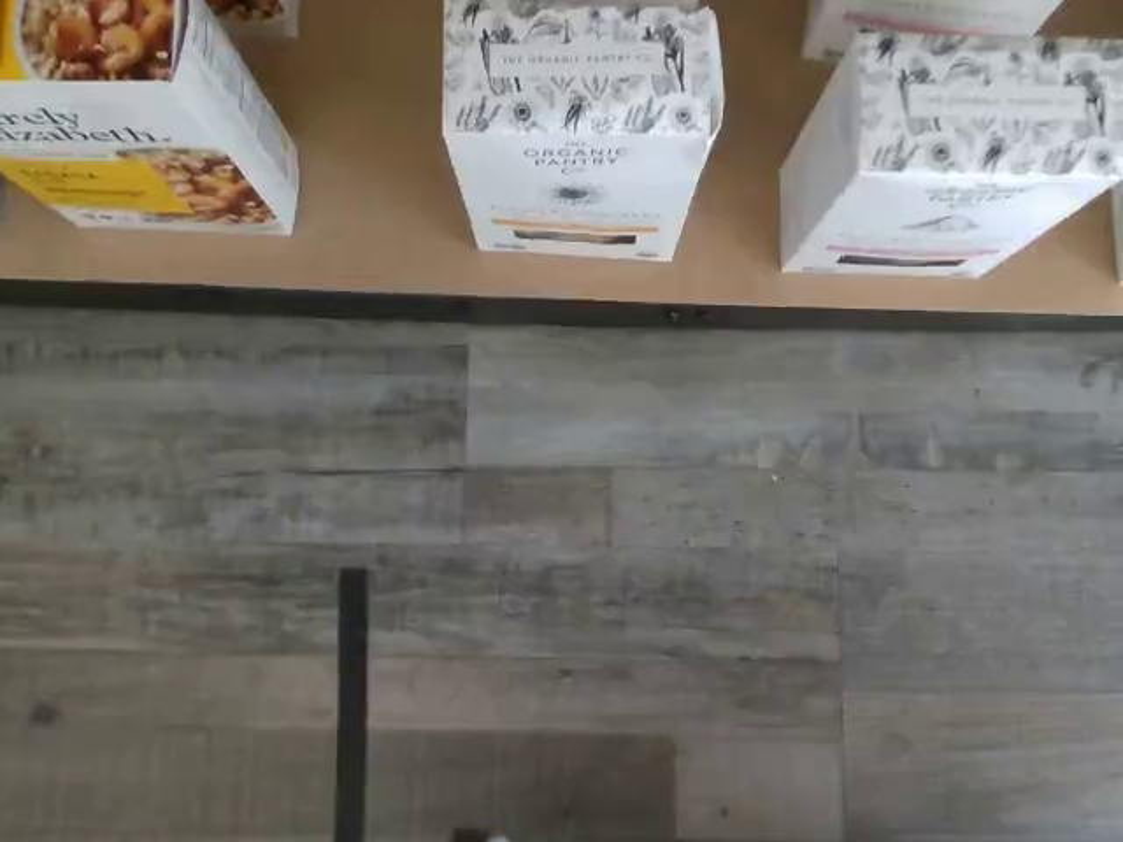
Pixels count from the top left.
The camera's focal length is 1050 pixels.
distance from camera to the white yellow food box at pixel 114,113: 47.4 centimetres
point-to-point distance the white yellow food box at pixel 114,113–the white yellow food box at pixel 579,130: 20.7 centimetres
